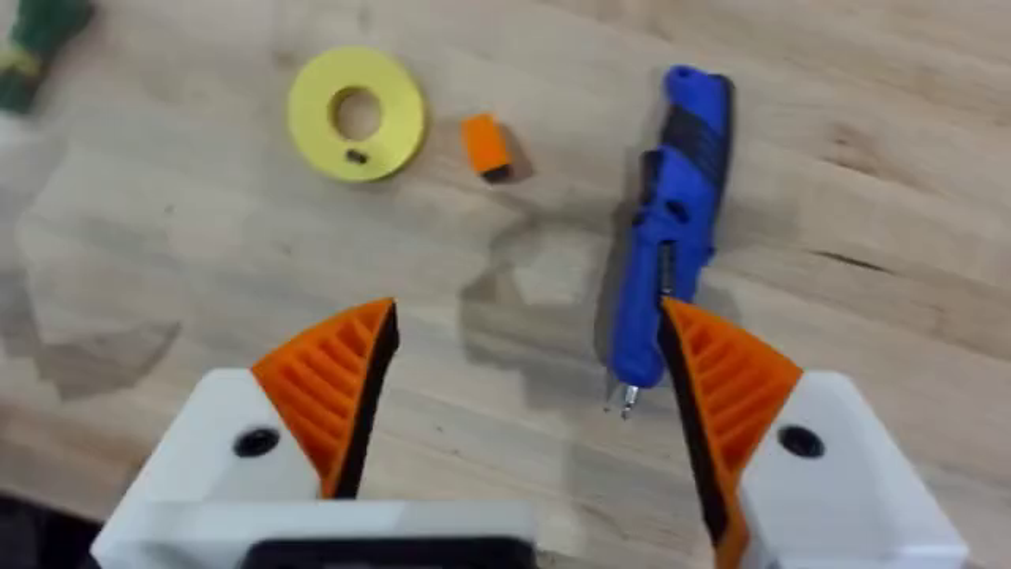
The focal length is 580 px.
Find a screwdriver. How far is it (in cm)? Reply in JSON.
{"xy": [672, 222], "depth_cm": 35.9}
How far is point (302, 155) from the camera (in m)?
0.399
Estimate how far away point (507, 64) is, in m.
0.390
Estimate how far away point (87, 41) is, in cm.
39.5
